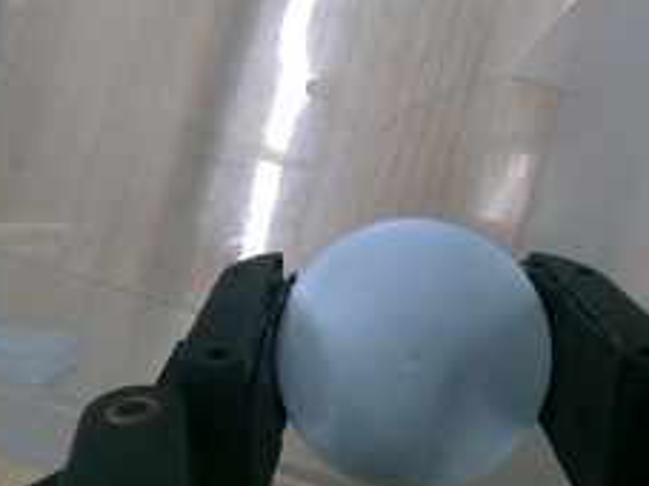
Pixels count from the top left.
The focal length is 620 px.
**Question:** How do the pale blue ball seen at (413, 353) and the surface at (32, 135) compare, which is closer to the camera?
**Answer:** the pale blue ball seen at (413, 353)

